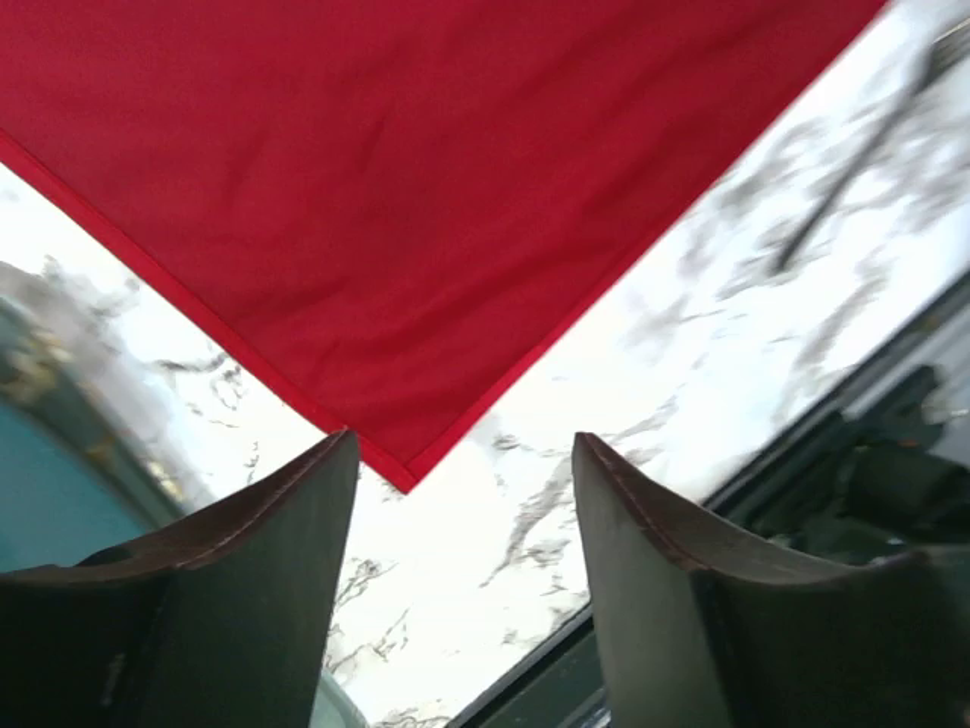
How far ahead of your fingertips is the cloth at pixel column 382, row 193, counting only the way the gripper faces?
Answer:
5.3 inches
Are my fingertips within 9 inches of the fork? Write 1 for yes and 0 for no.
Answer:
0
how much do we shift the wrist sideways to center the fingers on the cloth
Answer:
left: 1.5 inches
